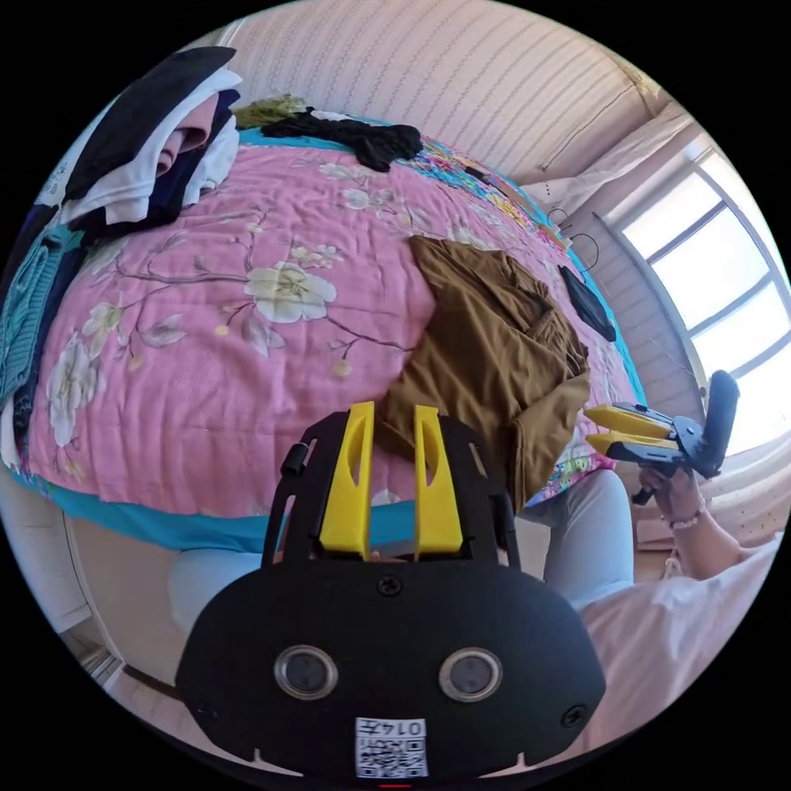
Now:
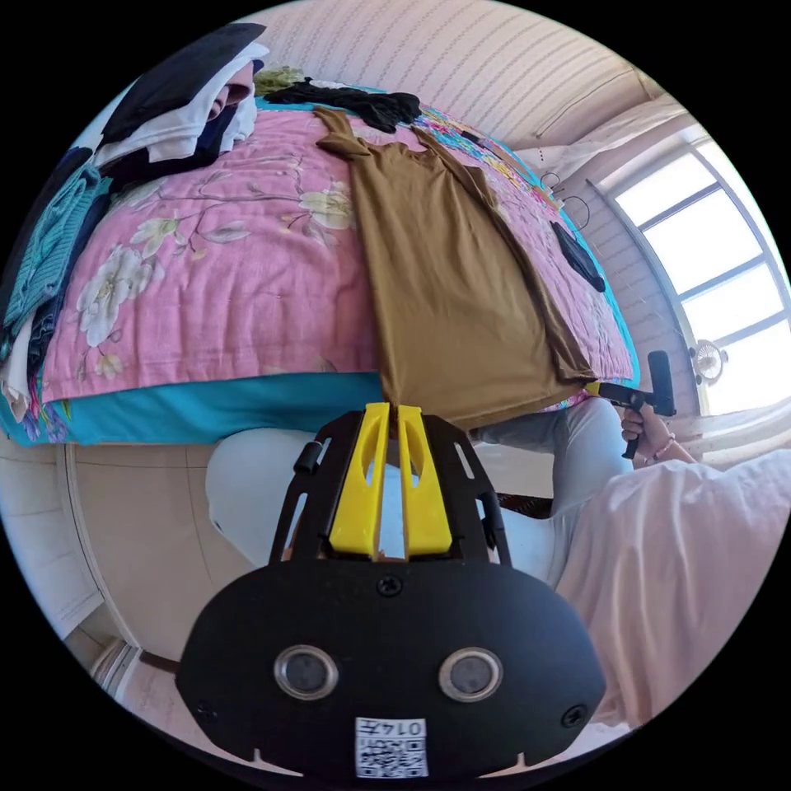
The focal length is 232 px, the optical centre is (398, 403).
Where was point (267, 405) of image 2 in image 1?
[214, 534]
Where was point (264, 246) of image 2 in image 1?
[198, 354]
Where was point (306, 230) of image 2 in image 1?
[246, 328]
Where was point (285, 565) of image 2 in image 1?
on the gripper
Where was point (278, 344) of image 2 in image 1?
[209, 487]
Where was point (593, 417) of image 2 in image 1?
[597, 497]
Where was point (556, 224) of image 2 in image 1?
[564, 268]
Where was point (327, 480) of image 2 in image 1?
on the gripper
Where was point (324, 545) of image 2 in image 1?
on the gripper
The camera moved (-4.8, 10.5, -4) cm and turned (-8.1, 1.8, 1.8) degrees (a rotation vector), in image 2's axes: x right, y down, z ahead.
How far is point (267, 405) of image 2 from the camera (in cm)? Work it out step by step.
Same point in image 1: (214, 534)
Lens distortion: too large to triangulate
Estimated depth: about 20.9 cm
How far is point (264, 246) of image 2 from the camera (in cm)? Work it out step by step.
Same point in image 1: (198, 354)
Lens distortion: too large to triangulate
Estimated depth: about 18.5 cm
